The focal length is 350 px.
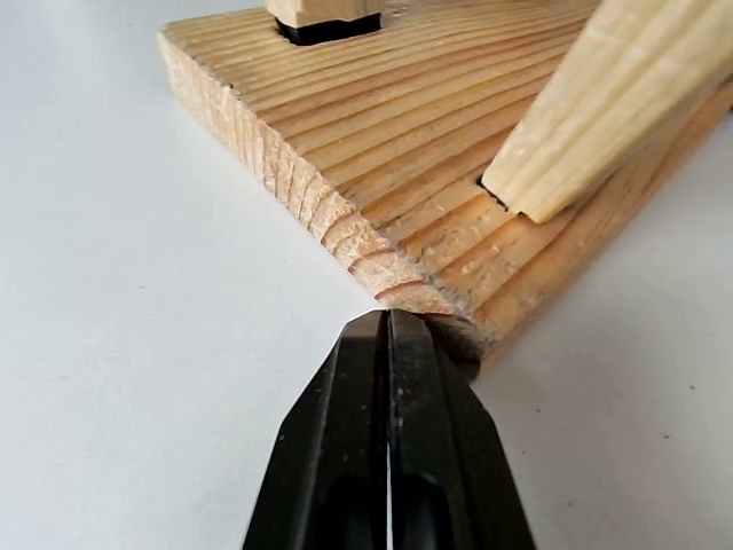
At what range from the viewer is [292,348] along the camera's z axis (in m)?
0.10

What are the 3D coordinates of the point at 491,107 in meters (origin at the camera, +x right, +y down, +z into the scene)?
(0.042, -0.070, 0.128)

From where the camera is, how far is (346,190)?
0.319 feet

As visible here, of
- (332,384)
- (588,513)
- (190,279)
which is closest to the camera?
(332,384)

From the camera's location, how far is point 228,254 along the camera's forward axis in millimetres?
119

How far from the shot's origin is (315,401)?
6.5 cm

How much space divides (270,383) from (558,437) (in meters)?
0.08

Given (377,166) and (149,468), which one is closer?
(149,468)

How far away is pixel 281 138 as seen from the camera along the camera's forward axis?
107mm

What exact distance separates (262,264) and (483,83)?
0.364 feet

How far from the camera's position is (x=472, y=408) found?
0.06 meters

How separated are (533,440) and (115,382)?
0.11 m

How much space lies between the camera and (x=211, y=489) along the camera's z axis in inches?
3.20

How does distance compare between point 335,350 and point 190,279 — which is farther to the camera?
point 190,279

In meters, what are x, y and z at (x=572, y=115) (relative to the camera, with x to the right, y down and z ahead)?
(0.043, -0.041, 0.078)

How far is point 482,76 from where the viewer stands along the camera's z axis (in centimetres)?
14.0

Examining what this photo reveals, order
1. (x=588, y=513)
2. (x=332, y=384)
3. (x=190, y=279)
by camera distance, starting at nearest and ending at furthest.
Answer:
(x=332, y=384) < (x=588, y=513) < (x=190, y=279)

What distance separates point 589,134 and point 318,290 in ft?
0.28

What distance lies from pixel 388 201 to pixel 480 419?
6.3 cm

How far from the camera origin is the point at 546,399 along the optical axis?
104 mm

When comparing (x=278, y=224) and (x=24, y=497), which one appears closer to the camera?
(x=24, y=497)

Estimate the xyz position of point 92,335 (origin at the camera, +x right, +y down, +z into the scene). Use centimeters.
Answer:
(-8.0, 1.1, 9.7)

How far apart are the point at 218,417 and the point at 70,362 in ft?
0.14
